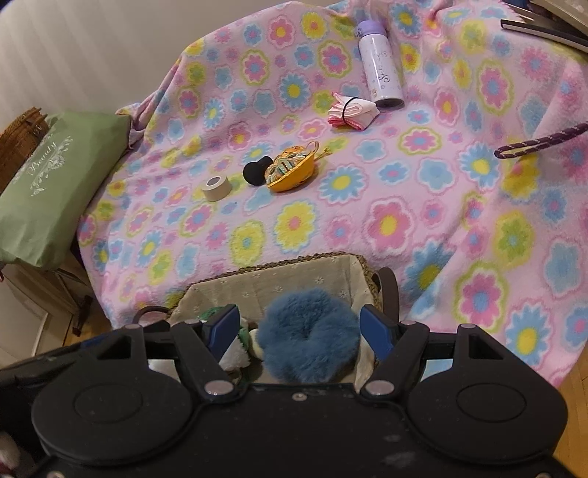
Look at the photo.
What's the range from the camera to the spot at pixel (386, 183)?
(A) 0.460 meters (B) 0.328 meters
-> B
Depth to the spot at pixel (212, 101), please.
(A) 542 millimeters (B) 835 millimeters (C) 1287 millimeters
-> A
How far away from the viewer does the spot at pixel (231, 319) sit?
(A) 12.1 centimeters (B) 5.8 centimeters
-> A
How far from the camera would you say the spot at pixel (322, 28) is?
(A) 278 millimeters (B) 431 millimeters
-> B
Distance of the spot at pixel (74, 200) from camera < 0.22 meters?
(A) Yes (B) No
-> B
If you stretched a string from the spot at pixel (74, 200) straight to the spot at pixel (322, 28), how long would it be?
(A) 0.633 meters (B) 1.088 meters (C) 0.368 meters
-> A
